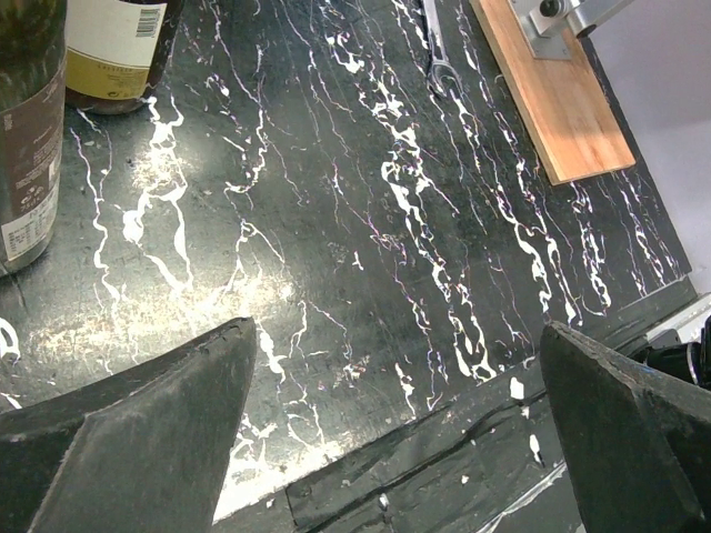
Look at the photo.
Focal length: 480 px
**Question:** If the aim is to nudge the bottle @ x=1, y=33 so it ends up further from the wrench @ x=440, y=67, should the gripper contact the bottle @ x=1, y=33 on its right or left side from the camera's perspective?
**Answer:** right

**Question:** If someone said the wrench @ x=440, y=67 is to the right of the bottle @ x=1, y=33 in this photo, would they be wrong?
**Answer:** no

